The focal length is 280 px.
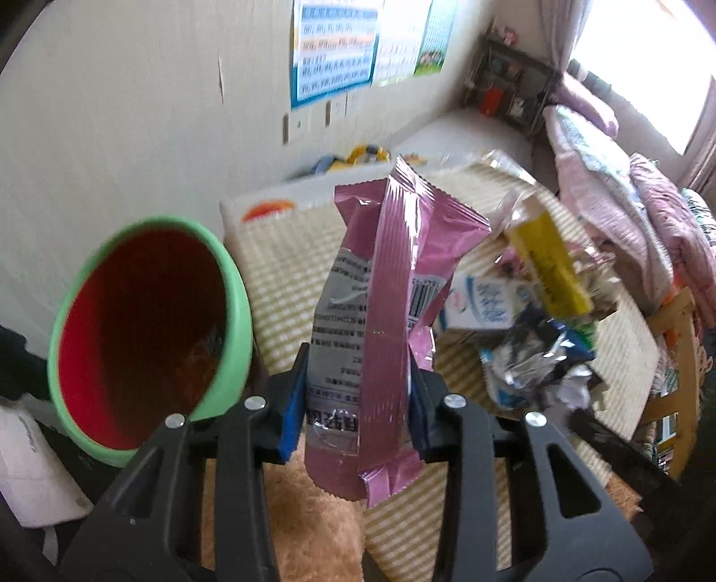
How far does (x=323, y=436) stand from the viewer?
8.8cm

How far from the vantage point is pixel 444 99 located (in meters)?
1.493

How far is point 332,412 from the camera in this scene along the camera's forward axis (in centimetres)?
8.9

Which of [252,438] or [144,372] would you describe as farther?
[144,372]

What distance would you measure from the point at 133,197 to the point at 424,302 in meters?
0.518

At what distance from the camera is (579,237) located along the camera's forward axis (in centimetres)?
35.7

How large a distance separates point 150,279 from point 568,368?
44.4 cm

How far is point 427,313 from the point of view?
111 millimetres

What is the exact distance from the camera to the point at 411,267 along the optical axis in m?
0.094

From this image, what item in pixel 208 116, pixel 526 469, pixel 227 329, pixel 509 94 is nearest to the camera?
pixel 526 469

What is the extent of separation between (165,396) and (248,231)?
268 millimetres

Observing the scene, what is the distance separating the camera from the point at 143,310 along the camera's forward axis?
0.939 ft

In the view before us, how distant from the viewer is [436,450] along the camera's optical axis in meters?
0.062

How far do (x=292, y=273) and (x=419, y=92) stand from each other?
133.9cm

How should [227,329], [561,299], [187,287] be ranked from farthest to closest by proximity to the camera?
[187,287] > [561,299] > [227,329]

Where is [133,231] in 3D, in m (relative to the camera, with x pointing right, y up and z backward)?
(-0.244, 0.055, -0.225)

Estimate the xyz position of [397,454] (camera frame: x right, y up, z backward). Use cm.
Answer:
(1.5, -6.1, -8.2)

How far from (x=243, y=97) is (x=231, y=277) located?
463 millimetres

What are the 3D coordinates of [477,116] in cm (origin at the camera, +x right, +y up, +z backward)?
(98.8, 133.9, -178.6)

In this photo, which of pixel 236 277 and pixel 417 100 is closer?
pixel 236 277

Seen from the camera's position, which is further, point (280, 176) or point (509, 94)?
point (509, 94)

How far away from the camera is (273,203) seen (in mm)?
305

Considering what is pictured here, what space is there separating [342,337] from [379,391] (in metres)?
0.023
